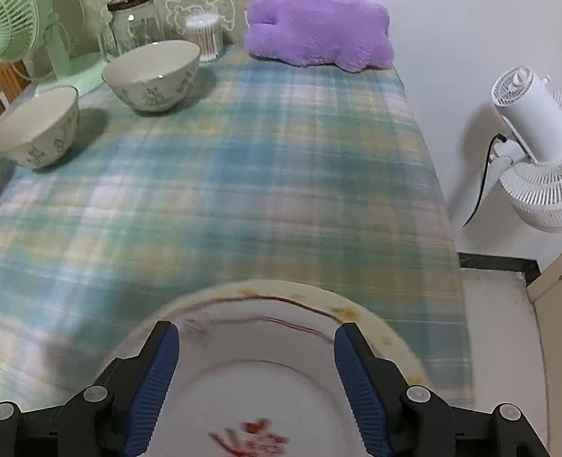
Prompt: How much farther into the scene does the spot at pixel column 365, row 76 lie than the spot at pixel column 67, row 346? I need it in mm. Reply in plain English.
Response: The depth gap between the spot at pixel column 67, row 346 and the farther spot at pixel column 365, row 76 is 243 millimetres.

Prompt: Judging by depth only, is the spot at pixel column 278, row 343 nearer to the viewer than the spot at pixel column 312, row 82?
Response: yes

Prompt: Give me the range from the camera to the spot at pixel column 159, row 121. I need it in mm. Reply in plain English.
Response: Relative to the camera, the spot at pixel column 159, row 121 sits at a depth of 381 millimetres.

Prompt: I need to know which of the spot at pixel column 188, row 16 and the spot at pixel column 432, row 384 is farther from the camera. Reply in plain English.
Response: Of the spot at pixel column 188, row 16 and the spot at pixel column 432, row 384, the one farther from the camera is the spot at pixel column 188, row 16.

